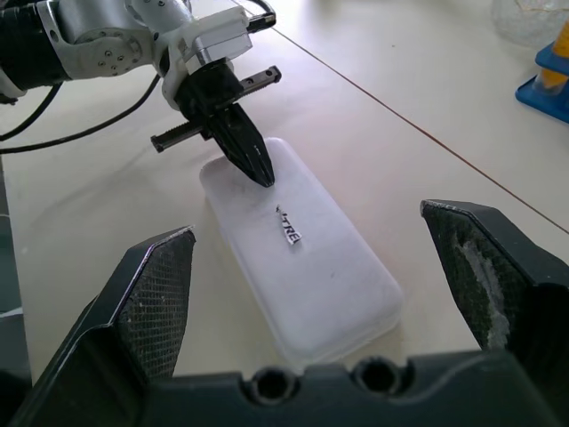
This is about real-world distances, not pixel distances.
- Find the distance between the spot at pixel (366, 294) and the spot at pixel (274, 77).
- I'd say 198 millimetres.
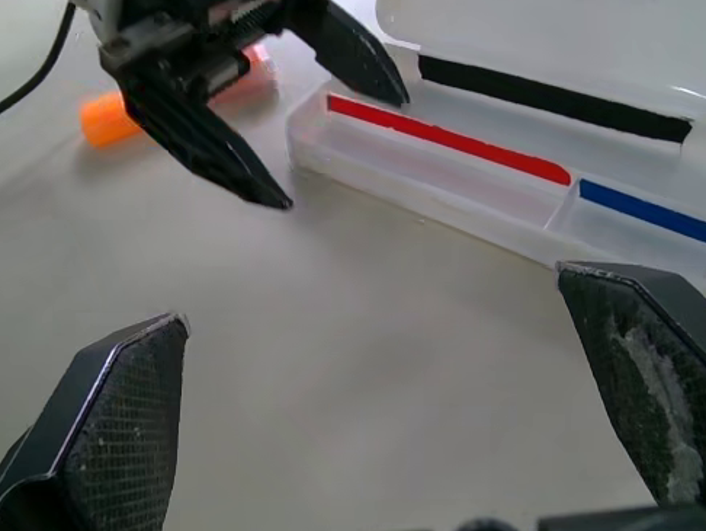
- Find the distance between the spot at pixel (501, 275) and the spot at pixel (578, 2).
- I'd say 122 millimetres.
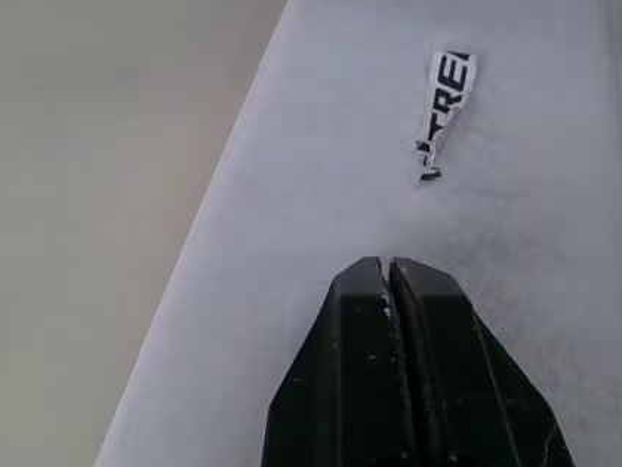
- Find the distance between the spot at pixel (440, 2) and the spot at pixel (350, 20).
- I'd say 23 millimetres.
